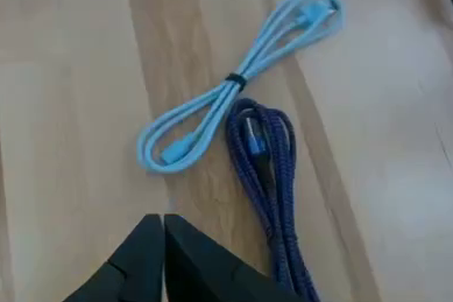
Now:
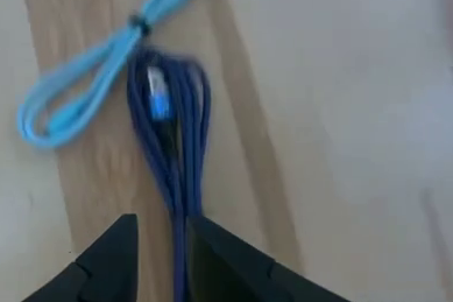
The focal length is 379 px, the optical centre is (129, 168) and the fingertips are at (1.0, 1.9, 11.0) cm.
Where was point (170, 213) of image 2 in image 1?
[266, 236]
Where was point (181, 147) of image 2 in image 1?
[274, 178]
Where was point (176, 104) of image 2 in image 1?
[271, 147]
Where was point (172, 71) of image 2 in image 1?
[266, 117]
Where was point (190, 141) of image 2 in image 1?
[281, 174]
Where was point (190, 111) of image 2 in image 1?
[280, 148]
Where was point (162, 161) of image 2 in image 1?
[259, 188]
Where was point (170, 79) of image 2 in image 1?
[263, 125]
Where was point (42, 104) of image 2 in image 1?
[157, 139]
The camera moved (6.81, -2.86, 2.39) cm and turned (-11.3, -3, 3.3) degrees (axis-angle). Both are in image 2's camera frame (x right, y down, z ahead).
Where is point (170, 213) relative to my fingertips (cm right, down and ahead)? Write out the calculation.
Match in image 1: (266, 236)
Lens distortion: small
Without the rotation = (266, 236) rotated by (11.3, 3, -3.3) degrees = (288, 153)
Disparity in x = 288 - 170 = 118 px
Pixels from centre = 288 - 129 = 159 px
Depth = (focal length × move right - pixels from centre × move ahead) / disparity = (379 × 6.81 - 159 × 2.39) / 118 = (2580.99 - 380.01) / 118 = 2200.98 / 118 = 18.7 cm
Right of the camera = (x - centre x) × depth / focal length = (170 - 129) × 18.7 / 379 = 2.0 cm
Down from the camera = (y - centre y) × depth / focal length = (213 - 168) × 18.7 / 379 = 2.2 cm
From the fingertips = (right, down, depth) - fingertips = (2.0, 2.2, 18.7) - (1.0, 1.9, 11.0) = (1.0, 0.3, 7.7) cm
Would the fingertips close on that exact spot? no
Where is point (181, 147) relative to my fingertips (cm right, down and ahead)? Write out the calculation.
Match in image 1: (274, 178)
Lens distortion: small
Without the rotation = (274, 178) rotated by (11.3, 3, -3.3) degrees = (298, 93)
Disparity in x = 298 - 181 = 117 px
Pixels from centre = 298 - 129 = 169 px
Depth = (focal length × move right - pixels from centre × move ahead) / disparity = (379 × 6.81 - 169 × 2.39) / 117 = (2580.99 - 403.91) / 117 = 2177.08 / 117 = 18.6 cm
Right of the camera = (x - centre x) × depth / focal length = (181 - 129) × 18.6 / 379 = 2.6 cm
Down from the camera = (y - centre y) × depth / focal length = (147 - 168) × 18.6 / 379 = -1.0 cm
From the fingertips = (right, down, depth) - fingertips = (2.6, -1.0, 18.6) - (1.0, 1.9, 11.0) = (1.6, -2.9, 7.6) cm
Would the fingertips close on that exact spot? no
